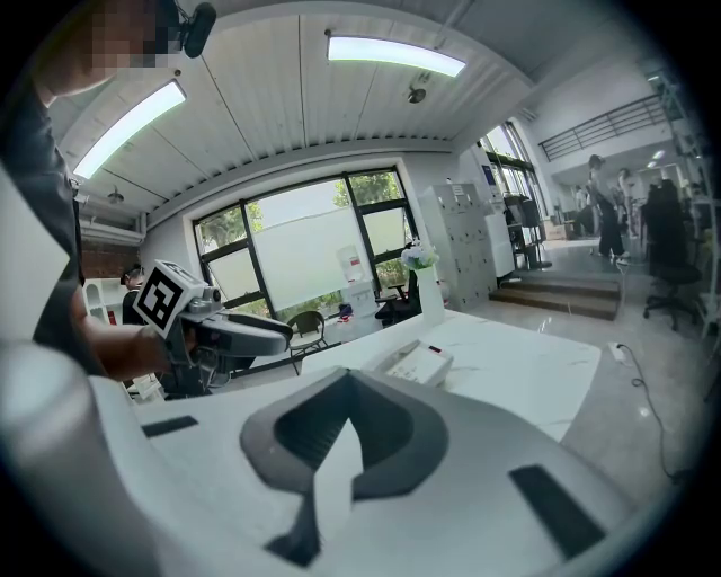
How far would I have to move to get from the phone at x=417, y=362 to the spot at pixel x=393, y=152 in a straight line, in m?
3.17 m.
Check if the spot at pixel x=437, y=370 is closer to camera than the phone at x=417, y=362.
Yes.
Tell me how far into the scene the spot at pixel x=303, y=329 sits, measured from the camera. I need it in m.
2.18 m.
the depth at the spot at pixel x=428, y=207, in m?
2.29 m.
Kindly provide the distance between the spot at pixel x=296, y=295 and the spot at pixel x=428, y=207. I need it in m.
2.40 m.
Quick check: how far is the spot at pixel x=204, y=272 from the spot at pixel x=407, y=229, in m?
3.48 m.
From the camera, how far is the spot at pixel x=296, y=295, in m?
2.54 m.
